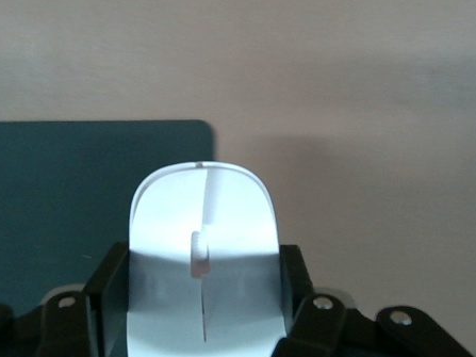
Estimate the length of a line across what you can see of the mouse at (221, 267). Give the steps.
Actual span ≈ 5.3 cm
Edges: (129, 267), (279, 267)
Span in pixels = 279 - 129 = 150 px
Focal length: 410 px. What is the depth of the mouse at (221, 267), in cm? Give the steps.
Distance from the camera = focal length × actual span / span in pixels = 410 × 5.3 / 150 = 14.5 cm
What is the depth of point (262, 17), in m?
0.248
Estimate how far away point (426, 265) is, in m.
0.265
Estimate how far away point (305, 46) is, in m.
0.250
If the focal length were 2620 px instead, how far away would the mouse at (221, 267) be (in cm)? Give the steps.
Distance from the camera = focal length × actual span / span in pixels = 2620 × 5.3 / 150 = 92.6 cm
